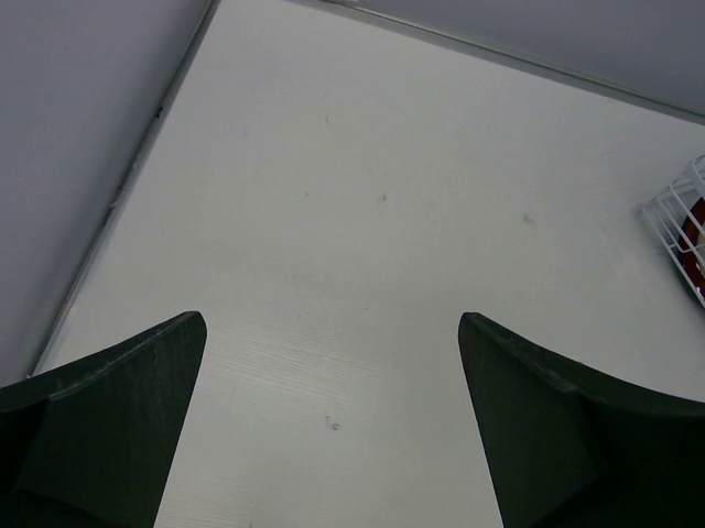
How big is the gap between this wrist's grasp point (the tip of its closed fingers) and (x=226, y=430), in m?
0.325

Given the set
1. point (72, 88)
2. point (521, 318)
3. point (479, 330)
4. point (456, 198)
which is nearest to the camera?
point (479, 330)

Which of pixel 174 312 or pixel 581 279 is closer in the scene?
pixel 174 312

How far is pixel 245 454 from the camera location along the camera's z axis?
0.415 metres

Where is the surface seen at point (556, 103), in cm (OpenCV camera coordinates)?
(30.7, -24.6, 62.8)

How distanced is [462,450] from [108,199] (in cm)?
47.9

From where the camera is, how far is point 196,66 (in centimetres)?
56.4

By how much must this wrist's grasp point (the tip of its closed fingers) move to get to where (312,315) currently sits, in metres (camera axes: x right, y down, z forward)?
(-0.033, 0.031, 0.321)

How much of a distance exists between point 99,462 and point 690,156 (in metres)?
0.805

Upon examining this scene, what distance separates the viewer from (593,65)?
65.7 centimetres

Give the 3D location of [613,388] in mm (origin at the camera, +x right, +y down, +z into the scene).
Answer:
(50, 22, 80)

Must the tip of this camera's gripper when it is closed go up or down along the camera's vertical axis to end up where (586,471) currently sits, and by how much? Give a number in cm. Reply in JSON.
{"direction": "down", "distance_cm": 1.7}

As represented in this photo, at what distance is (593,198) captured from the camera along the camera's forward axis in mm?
578

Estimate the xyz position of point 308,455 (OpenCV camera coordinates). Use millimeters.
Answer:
(-38, 182, 422)

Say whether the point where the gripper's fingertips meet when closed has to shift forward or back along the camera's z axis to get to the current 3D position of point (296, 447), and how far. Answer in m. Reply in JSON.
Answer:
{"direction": "forward", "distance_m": 0.274}

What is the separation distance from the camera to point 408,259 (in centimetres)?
50.9

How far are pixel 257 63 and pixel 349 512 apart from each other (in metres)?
0.554

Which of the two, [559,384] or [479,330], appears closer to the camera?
[559,384]

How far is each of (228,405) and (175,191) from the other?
251 mm

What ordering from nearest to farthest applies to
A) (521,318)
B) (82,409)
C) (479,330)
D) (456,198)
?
(82,409) → (479,330) → (521,318) → (456,198)

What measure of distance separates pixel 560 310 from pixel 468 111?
29.7 cm

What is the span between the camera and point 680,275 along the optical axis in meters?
0.555

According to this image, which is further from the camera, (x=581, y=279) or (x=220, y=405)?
(x=581, y=279)

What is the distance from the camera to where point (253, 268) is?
0.479m

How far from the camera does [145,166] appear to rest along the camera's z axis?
505mm

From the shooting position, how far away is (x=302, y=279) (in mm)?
483

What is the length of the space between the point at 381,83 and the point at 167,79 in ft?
0.937
